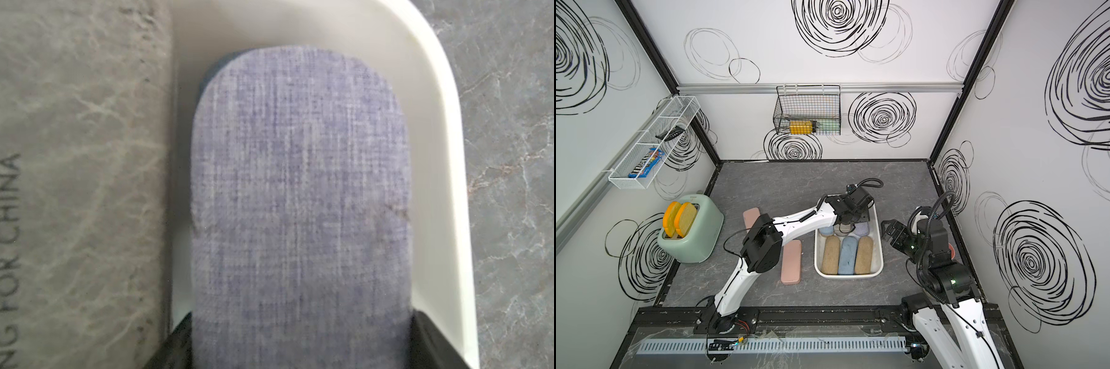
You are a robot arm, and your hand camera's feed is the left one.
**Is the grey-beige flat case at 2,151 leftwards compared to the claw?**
Yes

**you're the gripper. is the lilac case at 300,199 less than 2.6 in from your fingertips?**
Yes

